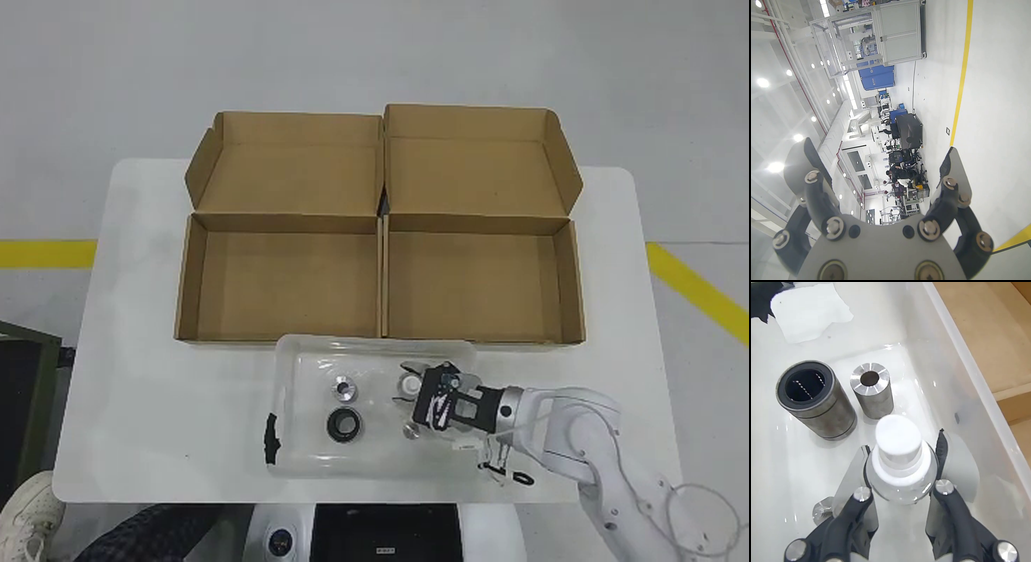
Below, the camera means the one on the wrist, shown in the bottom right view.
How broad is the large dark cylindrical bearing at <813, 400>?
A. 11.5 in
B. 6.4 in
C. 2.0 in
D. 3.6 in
C
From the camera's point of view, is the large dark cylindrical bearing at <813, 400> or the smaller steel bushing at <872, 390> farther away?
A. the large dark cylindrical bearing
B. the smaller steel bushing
B
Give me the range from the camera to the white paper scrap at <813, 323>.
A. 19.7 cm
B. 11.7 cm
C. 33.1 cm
A
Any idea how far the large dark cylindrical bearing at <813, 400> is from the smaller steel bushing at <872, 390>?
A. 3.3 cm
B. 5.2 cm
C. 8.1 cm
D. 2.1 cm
B
